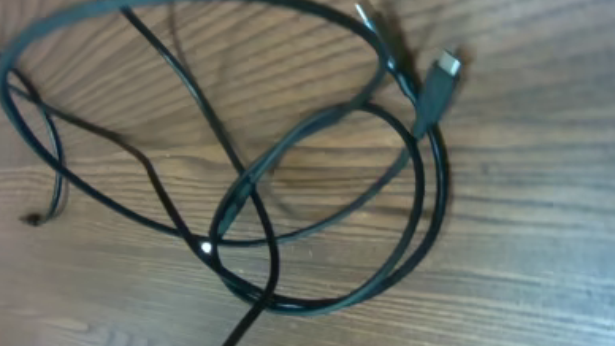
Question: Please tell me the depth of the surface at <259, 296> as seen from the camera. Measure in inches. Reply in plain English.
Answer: In camera coordinates, the surface at <259, 296> has a depth of 13.0 inches.

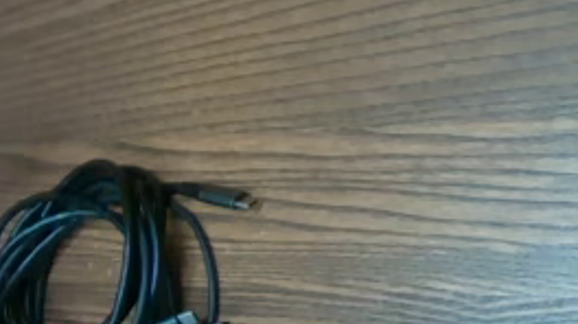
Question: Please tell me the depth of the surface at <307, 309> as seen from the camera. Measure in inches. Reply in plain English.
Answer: In camera coordinates, the surface at <307, 309> has a depth of 12.4 inches.

